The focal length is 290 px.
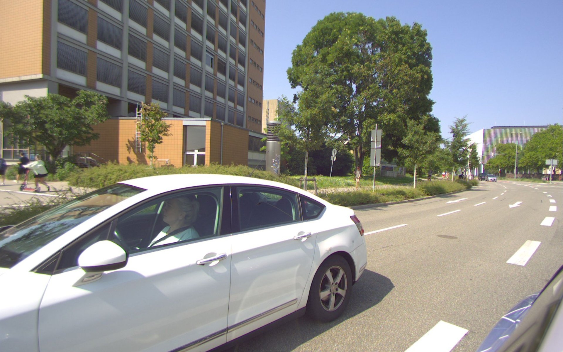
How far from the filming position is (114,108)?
29.5 metres

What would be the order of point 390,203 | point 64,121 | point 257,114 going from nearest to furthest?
point 390,203 → point 64,121 → point 257,114

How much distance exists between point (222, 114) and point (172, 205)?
46.3 metres

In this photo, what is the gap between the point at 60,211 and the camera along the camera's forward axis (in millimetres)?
2531

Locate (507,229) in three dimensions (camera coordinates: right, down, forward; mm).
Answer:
(6348, 1508, 8032)

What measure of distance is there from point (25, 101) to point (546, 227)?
28.8 m

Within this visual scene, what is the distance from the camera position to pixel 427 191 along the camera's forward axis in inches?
804

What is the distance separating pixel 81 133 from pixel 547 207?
28.1 meters

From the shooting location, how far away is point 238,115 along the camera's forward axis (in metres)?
53.3

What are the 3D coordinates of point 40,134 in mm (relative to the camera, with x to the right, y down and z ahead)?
(-17391, -2713, 21323)

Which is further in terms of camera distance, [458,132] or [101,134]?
[458,132]

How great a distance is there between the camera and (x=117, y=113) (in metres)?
29.4

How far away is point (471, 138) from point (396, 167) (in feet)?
55.4

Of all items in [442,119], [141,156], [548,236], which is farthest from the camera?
[442,119]

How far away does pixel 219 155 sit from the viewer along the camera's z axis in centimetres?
2461

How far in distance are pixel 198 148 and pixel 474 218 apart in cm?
2172

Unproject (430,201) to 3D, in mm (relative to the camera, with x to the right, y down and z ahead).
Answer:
(8489, 1545, 16192)

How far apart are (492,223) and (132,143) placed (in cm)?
2534

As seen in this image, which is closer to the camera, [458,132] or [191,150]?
[191,150]

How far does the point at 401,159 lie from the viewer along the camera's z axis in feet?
123

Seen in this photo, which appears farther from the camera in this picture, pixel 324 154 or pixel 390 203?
pixel 324 154

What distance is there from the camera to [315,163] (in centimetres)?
4203

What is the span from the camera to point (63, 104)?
73.5ft
